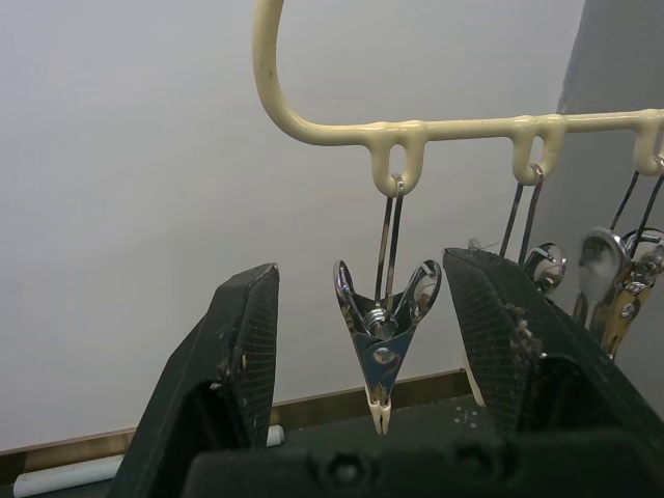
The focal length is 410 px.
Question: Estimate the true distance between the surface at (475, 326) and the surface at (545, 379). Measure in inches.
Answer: It's about 1in.

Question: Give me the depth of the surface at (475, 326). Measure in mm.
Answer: The surface at (475, 326) sits about 87mm away.

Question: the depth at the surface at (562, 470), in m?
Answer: 0.05m or so.

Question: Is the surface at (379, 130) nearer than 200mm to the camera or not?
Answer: yes

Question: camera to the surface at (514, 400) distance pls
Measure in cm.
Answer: Roughly 7cm from the viewpoint.

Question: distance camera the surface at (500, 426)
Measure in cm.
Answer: Somewhere near 8cm.

